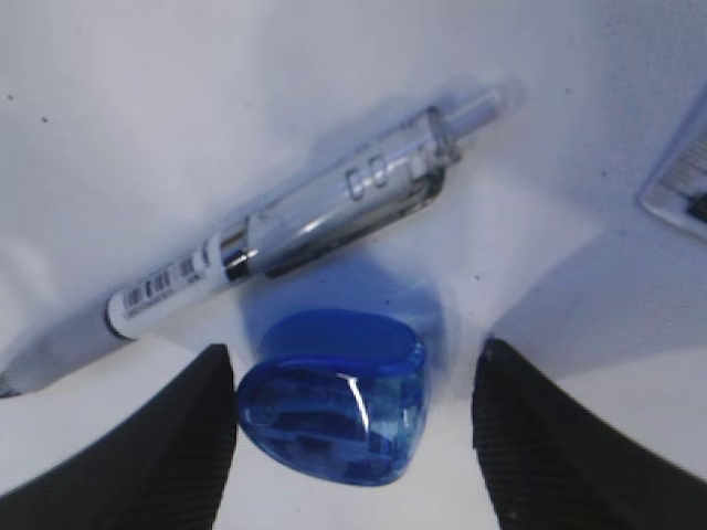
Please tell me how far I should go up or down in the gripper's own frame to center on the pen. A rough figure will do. up by 45 millimeters
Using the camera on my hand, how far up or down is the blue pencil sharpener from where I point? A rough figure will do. down by 4 millimeters
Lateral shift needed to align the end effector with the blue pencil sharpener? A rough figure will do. left by 4 millimeters
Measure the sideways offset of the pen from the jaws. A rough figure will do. right by 7 millimeters
